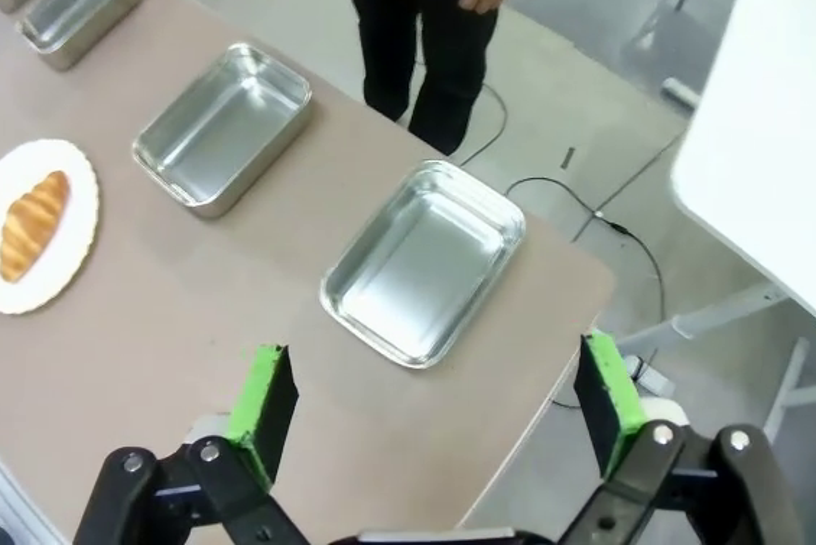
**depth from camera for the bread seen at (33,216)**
approx. 48.3 centimeters

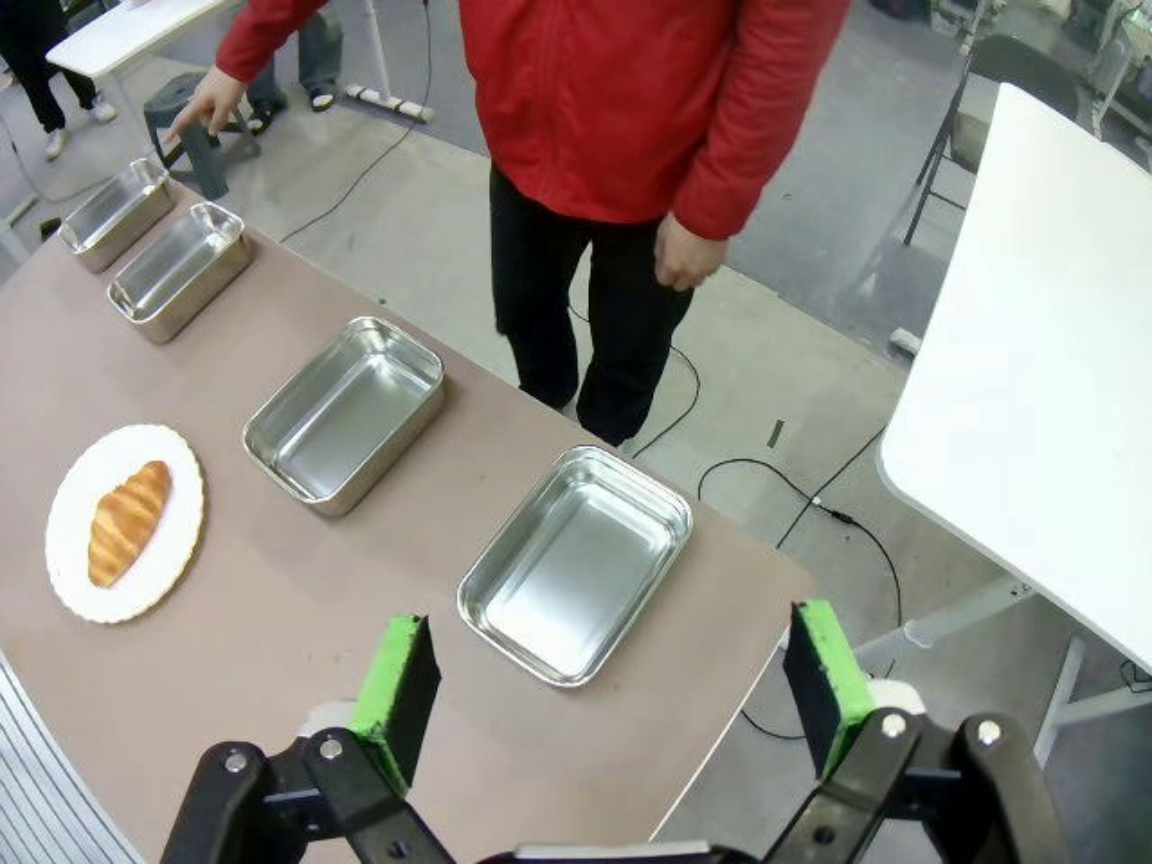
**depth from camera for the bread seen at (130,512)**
approx. 53.1 centimeters

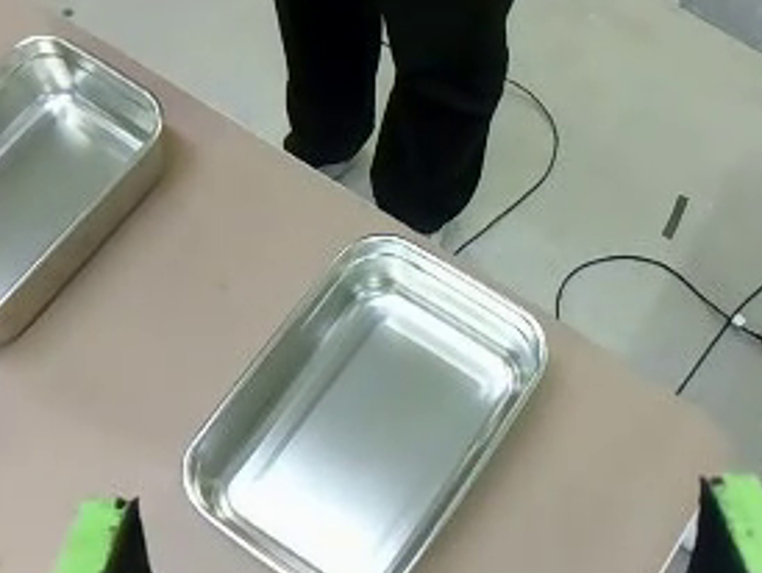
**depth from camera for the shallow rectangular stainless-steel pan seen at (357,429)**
approx. 55.6 centimeters

